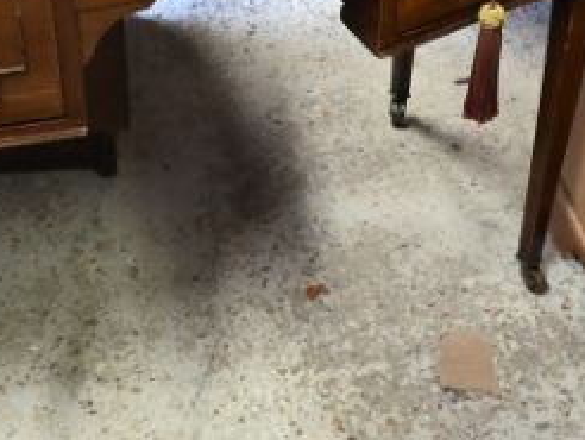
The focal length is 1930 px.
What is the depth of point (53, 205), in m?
2.665
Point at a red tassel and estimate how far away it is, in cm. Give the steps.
Pixel: (486, 67)
Endpoints: (479, 122), (493, 3)
Span in the image = √((493 - 479)² + (122 - 3)²) = 120 px
Actual span ≈ 13.1 cm
Distance = focal length × actual span / span in the image = 1930 × 13.1 / 120 = 210.7 cm
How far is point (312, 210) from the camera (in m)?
2.624
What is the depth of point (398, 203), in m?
2.636
